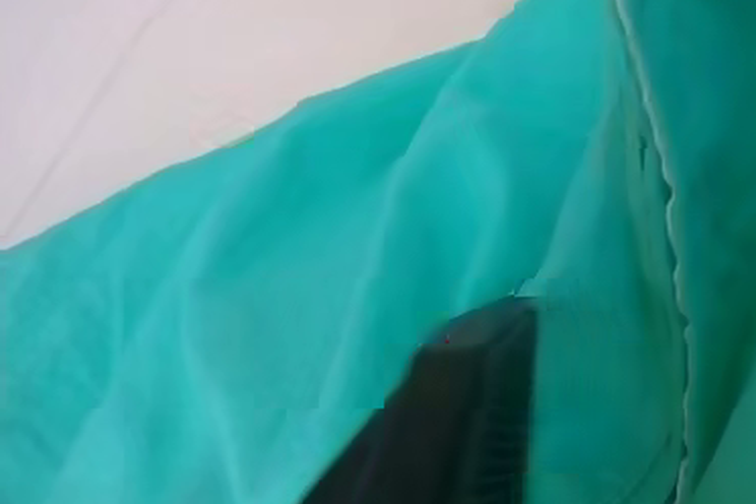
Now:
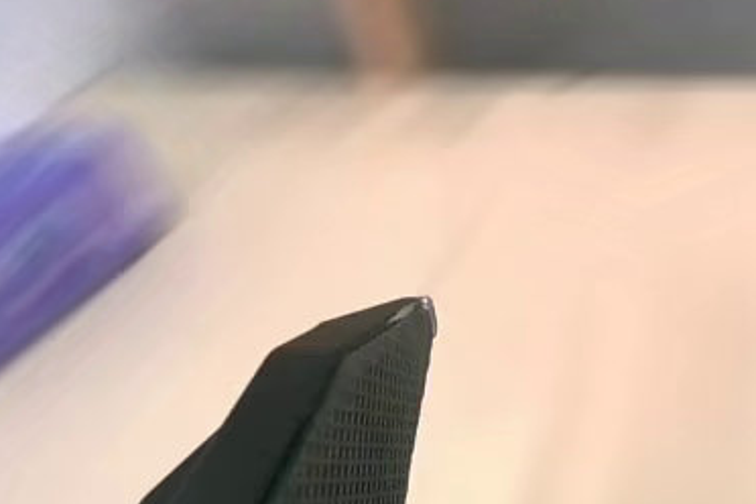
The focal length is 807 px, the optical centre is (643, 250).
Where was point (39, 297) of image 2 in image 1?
out of view
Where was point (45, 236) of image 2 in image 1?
out of view
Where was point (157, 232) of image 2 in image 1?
out of view
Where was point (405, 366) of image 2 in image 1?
on the gripper
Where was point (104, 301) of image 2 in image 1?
out of view
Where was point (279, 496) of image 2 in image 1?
on the gripper
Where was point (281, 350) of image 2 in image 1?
on the gripper
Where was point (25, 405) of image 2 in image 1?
out of view
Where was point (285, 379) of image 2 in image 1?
on the gripper
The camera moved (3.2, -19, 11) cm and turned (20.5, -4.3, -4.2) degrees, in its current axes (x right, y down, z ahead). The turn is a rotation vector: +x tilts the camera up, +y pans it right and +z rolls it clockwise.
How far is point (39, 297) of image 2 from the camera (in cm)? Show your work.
Match in image 1: out of view, so can't triangulate
Depth by eye ≈ 36.9 cm
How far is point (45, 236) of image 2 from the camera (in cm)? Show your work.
Match in image 1: out of view, so can't triangulate
Depth by eye ≈ 37.1 cm
